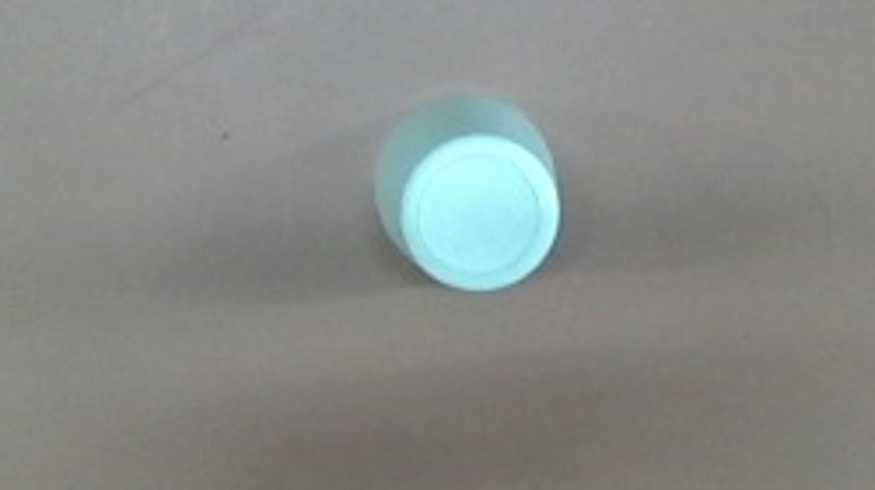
Input: How wide is the green cup, so I know how far to open the claw?
Output: 0.064 m
